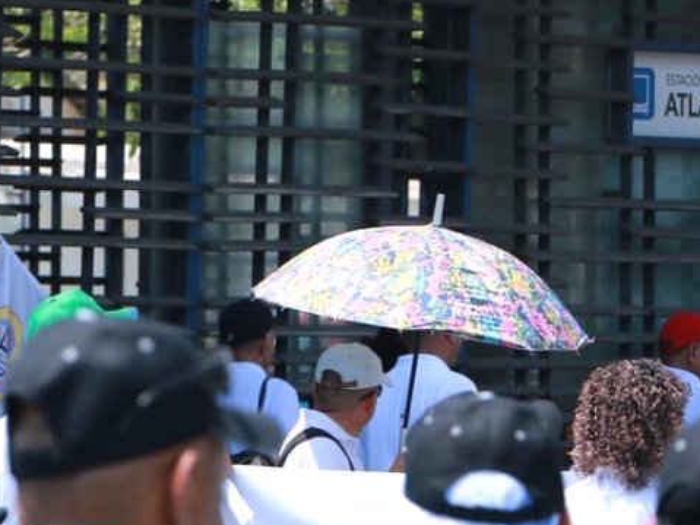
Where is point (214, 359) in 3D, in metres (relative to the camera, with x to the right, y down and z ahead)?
(-0.14, 0.10, 5.35)

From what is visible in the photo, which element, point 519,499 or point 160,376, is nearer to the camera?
point 160,376

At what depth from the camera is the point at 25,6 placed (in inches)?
979

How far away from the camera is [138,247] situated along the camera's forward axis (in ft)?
82.7

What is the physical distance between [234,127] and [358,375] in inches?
383

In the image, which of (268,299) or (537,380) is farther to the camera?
(537,380)

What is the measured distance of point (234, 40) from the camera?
87.3 ft

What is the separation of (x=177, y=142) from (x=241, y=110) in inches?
50.9

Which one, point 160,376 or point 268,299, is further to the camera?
point 268,299

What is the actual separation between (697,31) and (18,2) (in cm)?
555

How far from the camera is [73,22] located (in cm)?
5610

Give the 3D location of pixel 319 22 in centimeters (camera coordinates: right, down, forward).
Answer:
(-15, -120, 2578)

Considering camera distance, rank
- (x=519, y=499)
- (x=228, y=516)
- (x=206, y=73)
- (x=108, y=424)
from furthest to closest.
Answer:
(x=206, y=73) → (x=228, y=516) → (x=519, y=499) → (x=108, y=424)

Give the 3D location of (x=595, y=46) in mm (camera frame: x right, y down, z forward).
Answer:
(1316, -1160, 27740)

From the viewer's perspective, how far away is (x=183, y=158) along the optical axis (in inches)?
1007

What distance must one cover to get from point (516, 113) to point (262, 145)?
1908mm

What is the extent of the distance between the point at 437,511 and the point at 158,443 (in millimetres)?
1955

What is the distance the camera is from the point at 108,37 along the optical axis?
25.9 metres

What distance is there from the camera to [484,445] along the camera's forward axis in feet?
23.4

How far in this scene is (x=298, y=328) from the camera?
1014 inches

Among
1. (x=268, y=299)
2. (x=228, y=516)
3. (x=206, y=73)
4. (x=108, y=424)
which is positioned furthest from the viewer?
(x=206, y=73)

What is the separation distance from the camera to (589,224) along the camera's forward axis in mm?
28149

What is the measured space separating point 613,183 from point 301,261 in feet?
37.0
